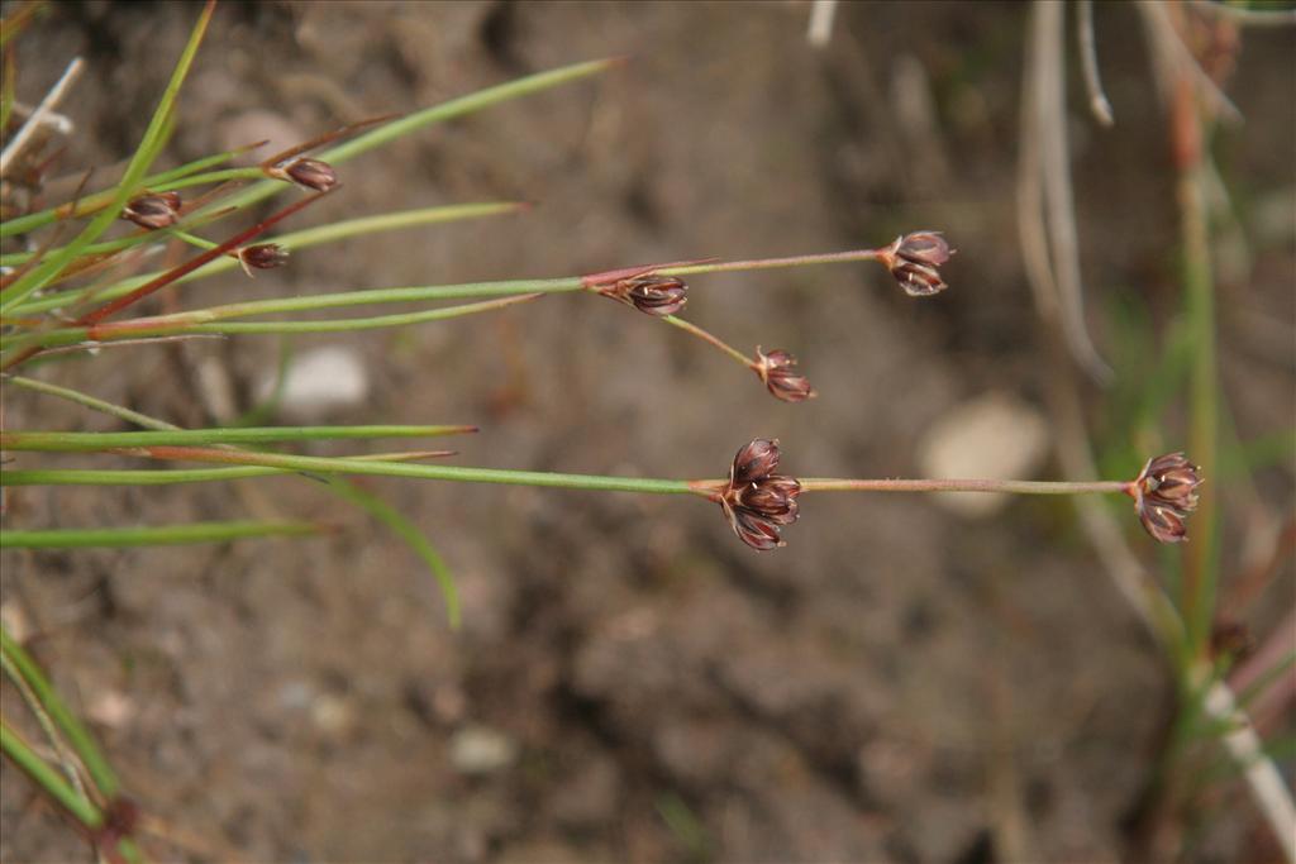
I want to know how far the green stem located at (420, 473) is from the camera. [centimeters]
Around 11.0 centimeters.
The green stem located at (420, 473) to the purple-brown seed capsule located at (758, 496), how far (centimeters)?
Around 2.4 centimeters.
